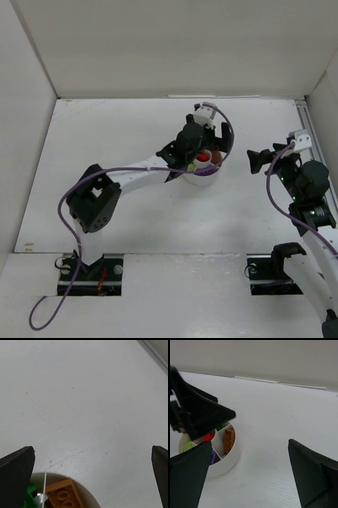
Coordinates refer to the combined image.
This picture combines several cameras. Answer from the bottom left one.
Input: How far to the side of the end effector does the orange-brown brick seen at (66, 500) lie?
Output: 3.2cm left
